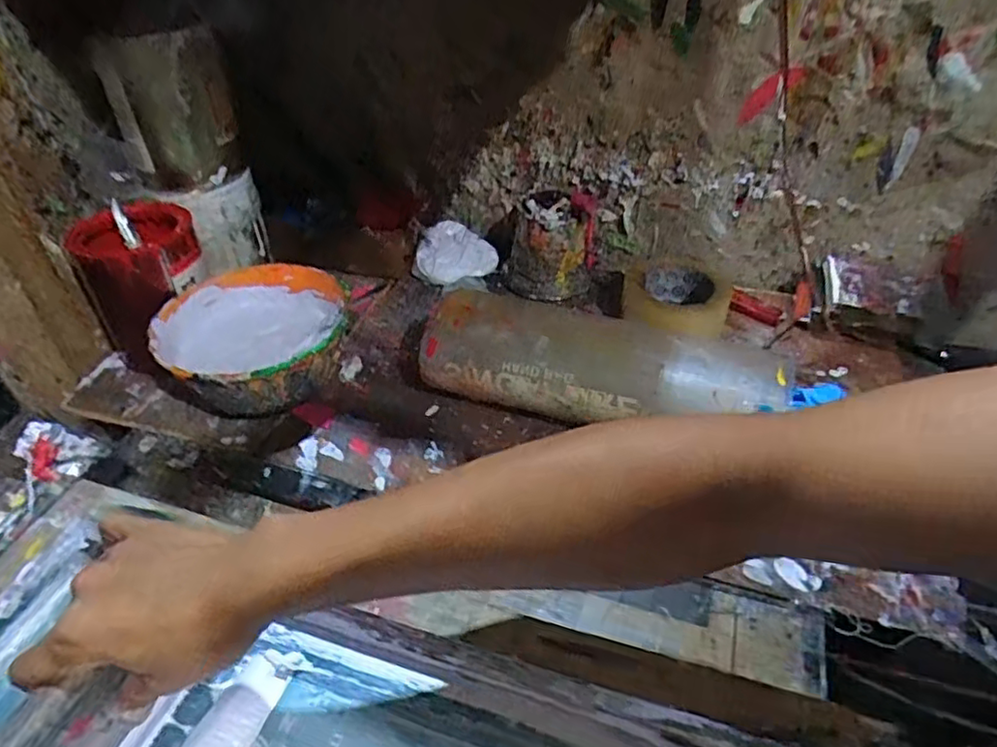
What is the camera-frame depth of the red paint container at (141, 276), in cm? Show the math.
Edge pixels: (145, 200), (145, 372)
Physical size across the view ≈ 17.2 cm
Apparent size = 372 - 200 = 172 px
Focal length ≈ 630 px
Distance = focal length × physical size / apparent size = 630 × 17.2 / 172 = 63.0 cm
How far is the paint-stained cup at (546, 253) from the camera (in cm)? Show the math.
Edge pixels: (546, 190), (546, 302)
Physical size across the view ≈ 13.0 cm
Apparent size = 302 - 190 = 112 px
Distance = focal length × physical size / apparent size = 630 × 13.0 / 112 = 73.1 cm
